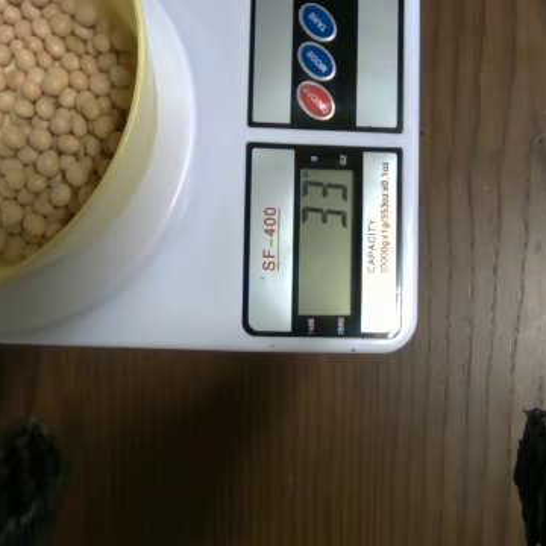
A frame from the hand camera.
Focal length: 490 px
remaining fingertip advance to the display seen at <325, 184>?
roughly 10.2 cm
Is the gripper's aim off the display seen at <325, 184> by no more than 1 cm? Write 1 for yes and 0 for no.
0
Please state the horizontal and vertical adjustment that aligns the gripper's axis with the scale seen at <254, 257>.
left by 1.2 cm; up by 0.1 cm
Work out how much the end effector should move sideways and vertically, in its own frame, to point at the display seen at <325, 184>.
right by 1.3 cm; up by 2.3 cm
